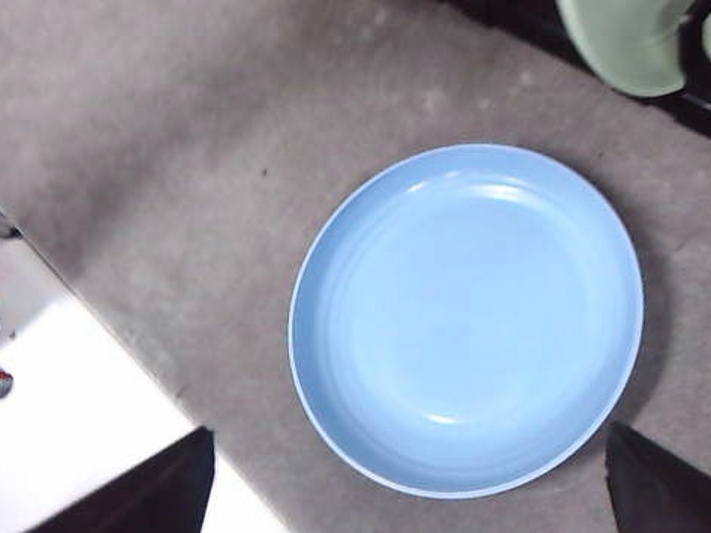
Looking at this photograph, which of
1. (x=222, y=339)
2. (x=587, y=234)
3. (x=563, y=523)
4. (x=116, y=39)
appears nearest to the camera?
(x=563, y=523)

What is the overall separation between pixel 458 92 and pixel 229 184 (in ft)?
0.570

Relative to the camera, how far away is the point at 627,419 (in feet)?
1.090

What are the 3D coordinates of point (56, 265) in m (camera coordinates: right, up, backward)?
(-0.224, 0.000, -0.530)

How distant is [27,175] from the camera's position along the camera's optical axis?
579 mm

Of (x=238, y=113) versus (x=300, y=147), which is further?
(x=238, y=113)

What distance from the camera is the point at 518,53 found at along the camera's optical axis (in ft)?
1.421

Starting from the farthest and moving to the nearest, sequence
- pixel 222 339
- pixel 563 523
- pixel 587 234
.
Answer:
pixel 222 339 > pixel 587 234 > pixel 563 523

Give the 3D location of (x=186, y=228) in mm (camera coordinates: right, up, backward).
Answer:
(-119, 27, -492)

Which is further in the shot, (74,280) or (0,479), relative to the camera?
(74,280)

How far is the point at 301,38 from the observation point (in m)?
0.512

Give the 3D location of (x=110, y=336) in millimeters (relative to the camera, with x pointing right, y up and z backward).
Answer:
(-170, -49, -485)

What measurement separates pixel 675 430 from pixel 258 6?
0.428 m

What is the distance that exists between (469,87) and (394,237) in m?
0.114

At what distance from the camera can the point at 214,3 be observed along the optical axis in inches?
22.15

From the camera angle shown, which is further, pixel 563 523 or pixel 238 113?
pixel 238 113

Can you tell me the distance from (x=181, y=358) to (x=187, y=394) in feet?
0.084

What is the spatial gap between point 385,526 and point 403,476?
0.035m

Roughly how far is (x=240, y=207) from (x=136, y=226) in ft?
0.283

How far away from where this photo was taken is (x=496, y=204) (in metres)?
0.394

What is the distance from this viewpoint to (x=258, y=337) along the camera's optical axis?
0.437 m

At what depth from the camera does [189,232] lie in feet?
1.610

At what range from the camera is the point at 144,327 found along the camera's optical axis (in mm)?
476
